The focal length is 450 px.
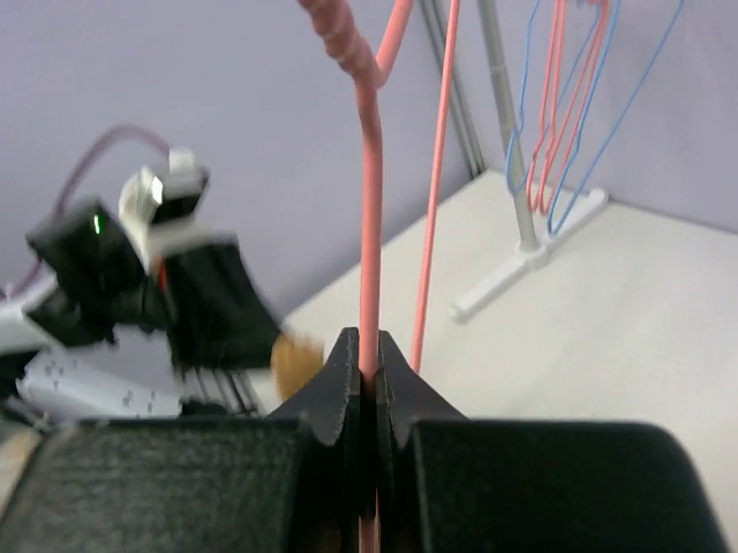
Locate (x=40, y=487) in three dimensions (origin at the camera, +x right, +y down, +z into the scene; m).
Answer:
(-0.023, 0.015, 0.031)

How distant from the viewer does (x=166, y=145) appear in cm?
73.9

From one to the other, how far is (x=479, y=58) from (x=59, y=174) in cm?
75.7

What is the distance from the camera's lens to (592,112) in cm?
73.3

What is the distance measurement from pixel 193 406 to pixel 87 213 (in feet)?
1.124

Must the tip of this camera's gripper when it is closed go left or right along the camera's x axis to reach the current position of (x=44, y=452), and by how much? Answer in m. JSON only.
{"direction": "left", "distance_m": 0.023}

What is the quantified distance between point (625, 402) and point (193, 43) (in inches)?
31.50

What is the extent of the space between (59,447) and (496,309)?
731mm

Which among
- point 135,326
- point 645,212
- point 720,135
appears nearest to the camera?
point 135,326

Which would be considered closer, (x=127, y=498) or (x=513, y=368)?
(x=127, y=498)

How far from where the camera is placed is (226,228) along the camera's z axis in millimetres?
845

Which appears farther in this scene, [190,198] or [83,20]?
[83,20]

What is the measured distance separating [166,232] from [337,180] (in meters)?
0.622

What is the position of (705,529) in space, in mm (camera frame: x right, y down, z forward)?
(22, 16, 30)

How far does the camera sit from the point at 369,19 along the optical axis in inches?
32.47

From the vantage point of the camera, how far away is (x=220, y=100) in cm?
75.2

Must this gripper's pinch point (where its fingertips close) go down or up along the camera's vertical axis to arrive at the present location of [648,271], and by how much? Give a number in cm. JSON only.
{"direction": "up", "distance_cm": 3.5}

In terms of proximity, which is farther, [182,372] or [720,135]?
[720,135]

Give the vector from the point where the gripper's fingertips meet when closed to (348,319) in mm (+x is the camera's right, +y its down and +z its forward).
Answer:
(-45, 52, 700)

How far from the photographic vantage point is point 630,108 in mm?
673

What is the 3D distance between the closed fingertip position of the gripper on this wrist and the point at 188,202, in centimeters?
24.1

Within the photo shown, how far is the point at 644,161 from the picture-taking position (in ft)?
2.336

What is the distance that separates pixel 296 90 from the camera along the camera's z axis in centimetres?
81.0

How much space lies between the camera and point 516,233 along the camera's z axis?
0.853 m

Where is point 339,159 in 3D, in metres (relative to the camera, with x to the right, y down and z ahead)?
(-0.068, -0.245, 0.906)

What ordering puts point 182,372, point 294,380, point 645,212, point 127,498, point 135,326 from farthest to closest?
point 645,212
point 135,326
point 182,372
point 294,380
point 127,498

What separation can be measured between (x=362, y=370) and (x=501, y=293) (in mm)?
678
